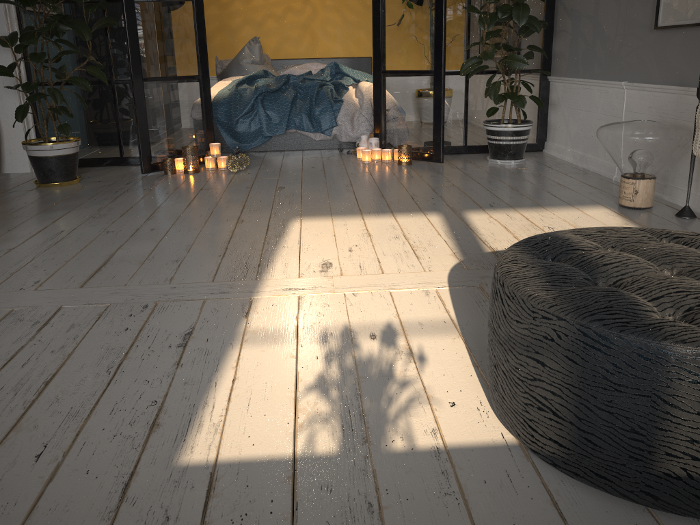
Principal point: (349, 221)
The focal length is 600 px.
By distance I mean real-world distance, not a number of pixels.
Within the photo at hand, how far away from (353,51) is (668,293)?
6455 millimetres

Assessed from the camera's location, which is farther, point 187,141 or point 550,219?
point 187,141

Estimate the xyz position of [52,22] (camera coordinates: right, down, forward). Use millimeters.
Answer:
(-1936, -1294, 3933)

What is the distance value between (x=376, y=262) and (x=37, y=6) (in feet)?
11.6

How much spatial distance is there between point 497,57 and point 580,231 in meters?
3.45

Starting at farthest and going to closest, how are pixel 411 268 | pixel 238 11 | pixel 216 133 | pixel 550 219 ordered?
pixel 238 11
pixel 216 133
pixel 550 219
pixel 411 268

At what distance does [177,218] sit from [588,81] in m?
2.83

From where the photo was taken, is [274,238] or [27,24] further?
[27,24]

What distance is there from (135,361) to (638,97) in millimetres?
3134

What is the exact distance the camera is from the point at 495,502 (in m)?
1.09

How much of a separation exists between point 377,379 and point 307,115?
151 inches

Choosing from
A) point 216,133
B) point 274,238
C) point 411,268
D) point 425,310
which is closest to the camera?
point 425,310

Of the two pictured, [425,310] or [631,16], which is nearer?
[425,310]

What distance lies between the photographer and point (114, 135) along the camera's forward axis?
4.66m

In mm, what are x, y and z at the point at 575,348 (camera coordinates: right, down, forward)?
(393, 222, 1056)

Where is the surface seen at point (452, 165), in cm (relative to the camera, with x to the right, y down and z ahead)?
(75, -40, 439)

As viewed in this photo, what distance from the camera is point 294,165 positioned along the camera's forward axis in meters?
4.55

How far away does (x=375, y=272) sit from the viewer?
227 cm

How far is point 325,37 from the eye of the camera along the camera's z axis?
712 centimetres

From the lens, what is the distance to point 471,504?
1091 millimetres

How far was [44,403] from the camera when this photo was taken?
1446 mm

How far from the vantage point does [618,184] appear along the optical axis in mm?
3664

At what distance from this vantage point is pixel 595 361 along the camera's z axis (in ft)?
3.38
